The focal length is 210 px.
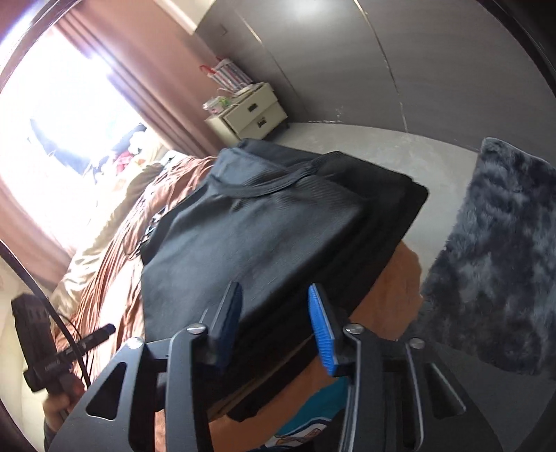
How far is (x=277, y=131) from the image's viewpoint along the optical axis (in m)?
1.662

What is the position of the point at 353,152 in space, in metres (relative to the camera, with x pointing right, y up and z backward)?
(0.405, 0.451, -1.048)

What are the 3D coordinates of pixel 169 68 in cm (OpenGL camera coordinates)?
(-82.5, 132.5, -118.9)

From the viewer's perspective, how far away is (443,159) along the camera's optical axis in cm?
69.4

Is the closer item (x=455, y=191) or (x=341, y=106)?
(x=455, y=191)

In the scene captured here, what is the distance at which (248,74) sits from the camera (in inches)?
54.55

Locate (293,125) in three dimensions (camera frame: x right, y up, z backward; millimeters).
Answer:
(146, 925, -1645)

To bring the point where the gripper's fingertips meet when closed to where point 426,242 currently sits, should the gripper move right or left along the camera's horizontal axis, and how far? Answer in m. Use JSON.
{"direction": "right", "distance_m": 0.482}

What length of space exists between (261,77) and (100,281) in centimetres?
164.7

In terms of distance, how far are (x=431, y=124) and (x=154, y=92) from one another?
5.655 feet

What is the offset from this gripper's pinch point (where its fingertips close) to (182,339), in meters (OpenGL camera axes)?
(-0.036, -0.001, 0.057)

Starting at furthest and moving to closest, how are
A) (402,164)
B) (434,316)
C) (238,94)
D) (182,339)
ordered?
(238,94)
(402,164)
(434,316)
(182,339)

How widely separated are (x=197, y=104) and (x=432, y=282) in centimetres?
184.2

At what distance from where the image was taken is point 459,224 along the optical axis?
52.9 cm

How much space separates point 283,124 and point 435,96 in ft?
4.114

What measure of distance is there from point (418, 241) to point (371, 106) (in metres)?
0.777

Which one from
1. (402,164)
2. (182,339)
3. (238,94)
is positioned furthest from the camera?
(238,94)

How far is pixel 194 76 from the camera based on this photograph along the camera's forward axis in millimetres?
1326

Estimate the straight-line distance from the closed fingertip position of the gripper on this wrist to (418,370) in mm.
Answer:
89

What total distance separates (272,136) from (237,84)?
0.539 meters

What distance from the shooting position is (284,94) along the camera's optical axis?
136.0 cm

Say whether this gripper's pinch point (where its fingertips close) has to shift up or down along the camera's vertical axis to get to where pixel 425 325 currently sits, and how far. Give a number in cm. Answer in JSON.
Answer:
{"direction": "down", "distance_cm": 19.0}

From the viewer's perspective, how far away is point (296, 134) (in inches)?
58.95

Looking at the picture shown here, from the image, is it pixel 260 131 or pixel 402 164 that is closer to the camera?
pixel 402 164

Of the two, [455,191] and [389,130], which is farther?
[389,130]

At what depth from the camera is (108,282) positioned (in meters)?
0.629

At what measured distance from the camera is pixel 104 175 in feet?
4.841
